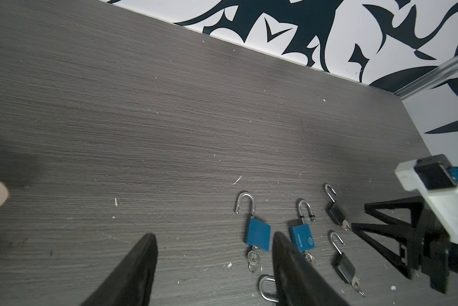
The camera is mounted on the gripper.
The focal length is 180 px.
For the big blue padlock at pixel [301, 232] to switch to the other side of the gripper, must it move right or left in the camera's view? left
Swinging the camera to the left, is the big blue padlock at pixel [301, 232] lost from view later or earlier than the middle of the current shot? earlier
